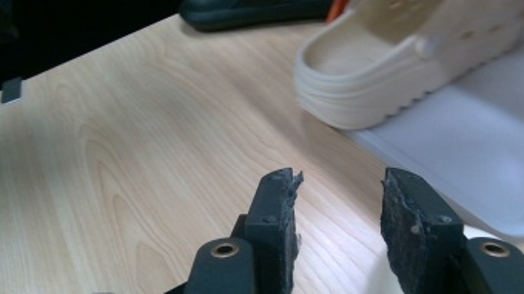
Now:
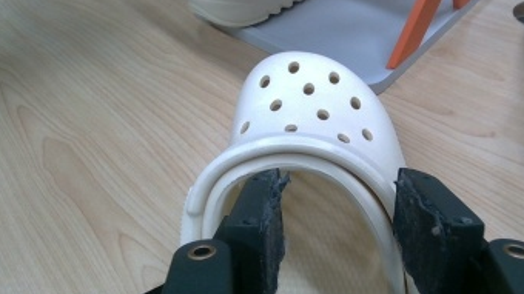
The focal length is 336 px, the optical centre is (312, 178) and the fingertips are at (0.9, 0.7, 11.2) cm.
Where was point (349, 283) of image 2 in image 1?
out of view
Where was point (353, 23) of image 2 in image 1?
[486, 140]
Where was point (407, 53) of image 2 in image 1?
out of view
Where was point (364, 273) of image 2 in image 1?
out of view
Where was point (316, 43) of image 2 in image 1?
[438, 160]
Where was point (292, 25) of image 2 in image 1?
[410, 129]
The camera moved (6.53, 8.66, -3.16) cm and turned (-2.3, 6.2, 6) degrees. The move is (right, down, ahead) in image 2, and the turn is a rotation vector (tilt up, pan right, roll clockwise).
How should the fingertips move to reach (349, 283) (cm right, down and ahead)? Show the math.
In image 1: out of view, so can't triangulate
Estimated depth ≈ 16.7 cm
Right of the camera = (x - centre x) * depth / focal length = (349 - 312) * 16.7 / 336 = 1.8 cm
Down from the camera = (y - centre y) * depth / focal length = (283 - 178) * 16.7 / 336 = 5.2 cm
Offset = (right, down, depth) - fingertips = (1.8, 5.2, 16.7) - (0.9, 0.7, 11.2) = (0.9, 4.5, 5.5) cm
Would closing now pinch that exact spot? no
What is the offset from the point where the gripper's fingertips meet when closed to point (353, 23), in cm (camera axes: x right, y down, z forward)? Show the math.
In image 1: (486, 140)
Lens distortion: small
With the camera's turn undone = (486, 140) rotated by (2.3, -6.2, -6) degrees = (438, 113)
Parallax in y = 113 - 23 = 90 px
Pixels from centre = 113 - 178 = -65 px
Depth = (focal length * move down - pixels from centre * move ahead) / parallax = (336 * 8.66 - (-65) * (-3.16)) / 90 = (2909.76 - 205.4) / 90 = 2704.36 / 90 = 30.0 cm
Right of the camera = (x - centre x) * depth / focal length = (353 - 312) * 30.0 / 336 = 3.7 cm
Down from the camera = (y - centre y) * depth / focal length = (23 - 178) * 30.0 / 336 = -13.8 cm
Offset = (right, down, depth) - fingertips = (3.7, -13.8, 30.0) - (0.9, 0.7, 11.2) = (2.8, -14.5, 18.8) cm
Would closing now pinch that exact spot? no
